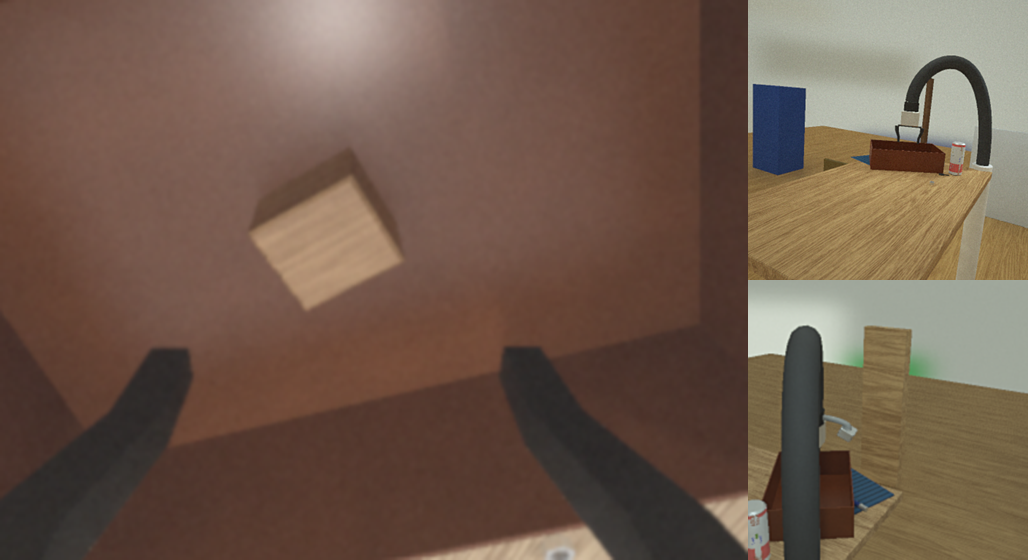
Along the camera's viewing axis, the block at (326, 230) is 0.19 m out.
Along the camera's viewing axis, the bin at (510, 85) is 0.20 m out.
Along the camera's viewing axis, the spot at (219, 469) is 0.27 m out.
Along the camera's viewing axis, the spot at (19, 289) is 0.24 m out.
